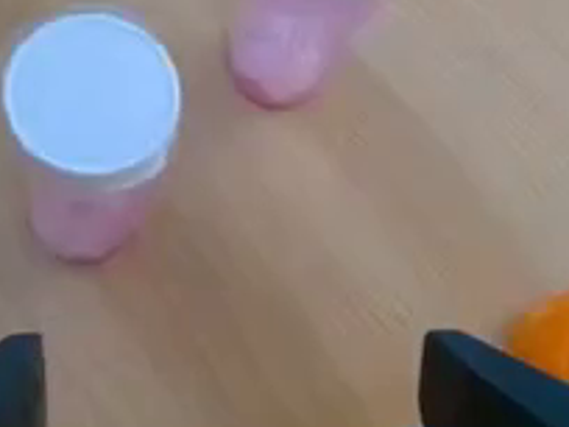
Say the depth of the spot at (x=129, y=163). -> 5.0 inches
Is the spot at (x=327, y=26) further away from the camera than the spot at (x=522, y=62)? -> no
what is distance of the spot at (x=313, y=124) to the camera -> 8.1 inches
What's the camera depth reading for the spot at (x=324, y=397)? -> 7.5 inches
